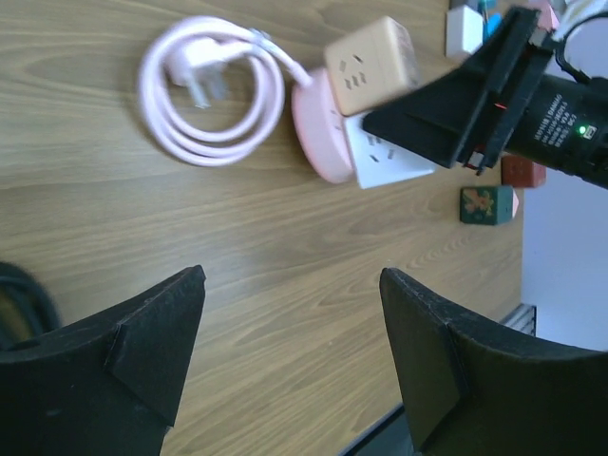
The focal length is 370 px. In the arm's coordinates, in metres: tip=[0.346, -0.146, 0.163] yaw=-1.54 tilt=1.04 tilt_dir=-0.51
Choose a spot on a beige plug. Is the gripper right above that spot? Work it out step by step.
Beige plug: at (372, 66)
Where the gripper would land: (157, 247)
Offset right in the picture ≈ 0.126 m
Offset up in the picture ≈ 0.129 m
Picture right, in the arm's axes = (cos(yaw), sin(yaw)) = (cos(-1.54), sin(-1.54)) = (0.031, -1.000)
Picture up, in the arm's axes = (-sin(yaw), cos(yaw)) = (1.000, 0.031)
Move = offset right * picture right + offset up * picture up = 0.126 * (0.031, -1.000) + 0.129 * (1.000, 0.031) = (0.133, -0.122) m
Target = tip + move = (0.346, -0.146) + (0.133, -0.122) = (0.479, -0.268) m
Length of the move = sqrt(0.133^2 + (-0.122)^2) = 0.180 m
Lined up (within 0.02 m)? 0.180 >= 0.02, so no
